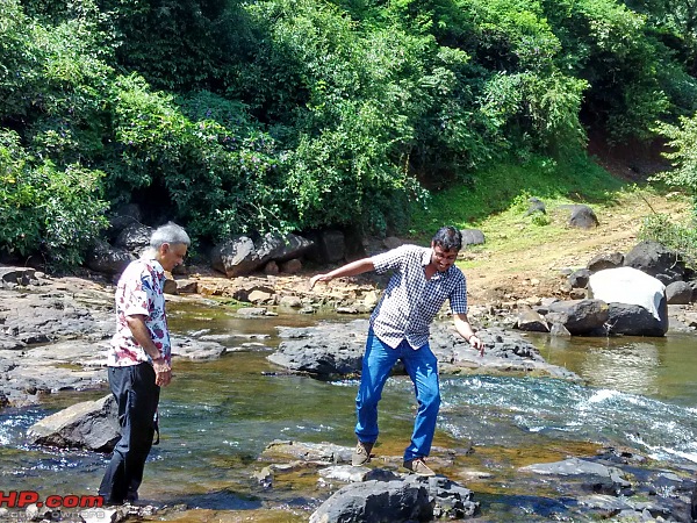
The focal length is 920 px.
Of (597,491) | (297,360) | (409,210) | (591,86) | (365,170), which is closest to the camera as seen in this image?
(597,491)

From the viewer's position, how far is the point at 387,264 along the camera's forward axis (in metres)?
6.88

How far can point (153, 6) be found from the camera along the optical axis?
20636 mm

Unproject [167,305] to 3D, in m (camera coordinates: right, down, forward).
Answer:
(-2.93, 0.71, 15.00)

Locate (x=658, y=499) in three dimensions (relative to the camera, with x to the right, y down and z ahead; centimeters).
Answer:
(222, 170, 663)

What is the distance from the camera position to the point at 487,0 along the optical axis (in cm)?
2838

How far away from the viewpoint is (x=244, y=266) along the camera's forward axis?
18.2 m

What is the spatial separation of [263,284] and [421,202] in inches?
312

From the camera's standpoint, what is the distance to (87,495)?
19.2ft

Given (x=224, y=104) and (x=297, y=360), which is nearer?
(x=297, y=360)

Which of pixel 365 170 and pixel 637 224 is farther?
pixel 637 224

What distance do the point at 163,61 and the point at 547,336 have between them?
10.9 metres

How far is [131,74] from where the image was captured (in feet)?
64.1

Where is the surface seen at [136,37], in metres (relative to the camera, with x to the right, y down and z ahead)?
(-4.73, -4.99, 20.64)

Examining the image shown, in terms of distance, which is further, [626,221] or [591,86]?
[591,86]

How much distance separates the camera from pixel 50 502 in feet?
18.5

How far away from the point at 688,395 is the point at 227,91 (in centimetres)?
1338

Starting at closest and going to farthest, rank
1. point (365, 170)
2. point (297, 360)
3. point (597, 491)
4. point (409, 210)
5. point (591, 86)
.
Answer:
1. point (597, 491)
2. point (297, 360)
3. point (365, 170)
4. point (409, 210)
5. point (591, 86)

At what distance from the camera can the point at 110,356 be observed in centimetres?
557

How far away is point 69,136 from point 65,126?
308 millimetres

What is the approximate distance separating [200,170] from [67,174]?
2.93 m

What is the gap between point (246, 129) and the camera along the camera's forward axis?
2004 centimetres

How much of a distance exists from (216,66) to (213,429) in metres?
15.2
